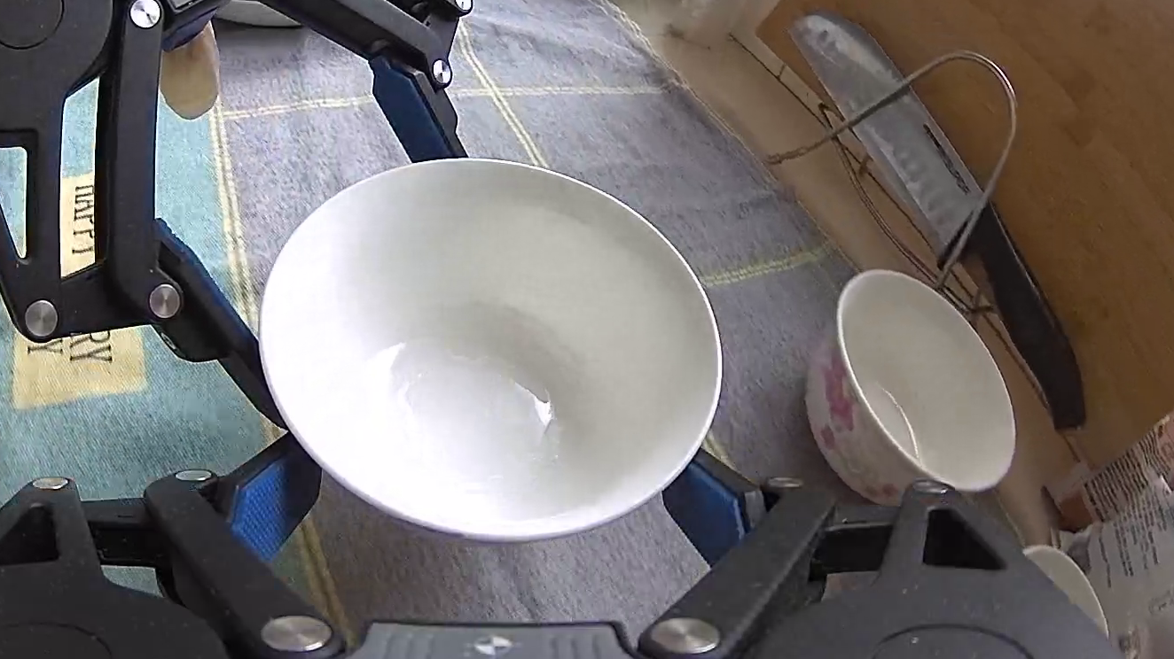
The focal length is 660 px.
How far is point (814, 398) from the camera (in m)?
0.251
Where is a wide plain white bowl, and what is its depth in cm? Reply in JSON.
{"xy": [488, 339], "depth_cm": 17.5}
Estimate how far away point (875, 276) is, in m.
0.260
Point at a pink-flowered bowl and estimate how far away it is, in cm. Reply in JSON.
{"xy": [905, 392], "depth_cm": 27.5}
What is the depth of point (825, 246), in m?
0.352
